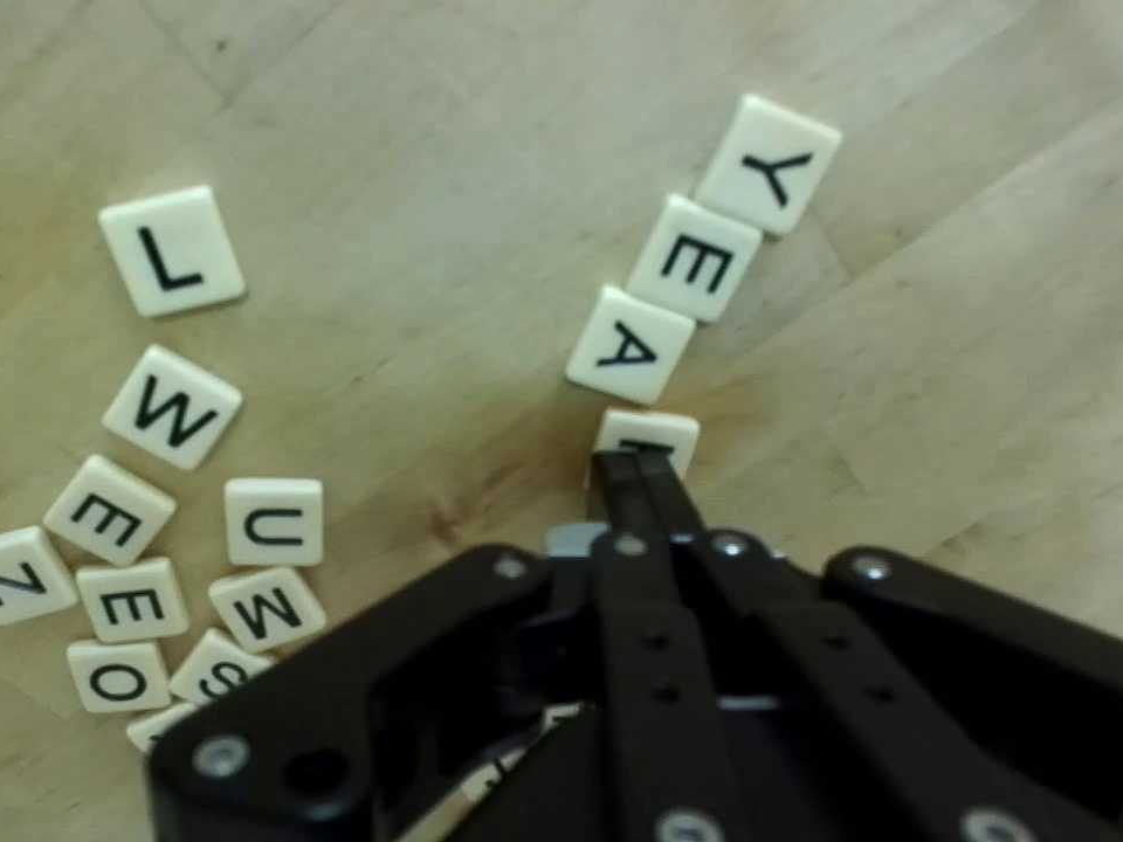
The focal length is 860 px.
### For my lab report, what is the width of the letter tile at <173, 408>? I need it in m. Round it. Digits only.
0.02

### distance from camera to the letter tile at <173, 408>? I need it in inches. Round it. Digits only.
6

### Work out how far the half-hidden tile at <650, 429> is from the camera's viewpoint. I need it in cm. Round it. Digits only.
17

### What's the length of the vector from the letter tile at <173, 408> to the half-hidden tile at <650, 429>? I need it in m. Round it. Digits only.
0.09

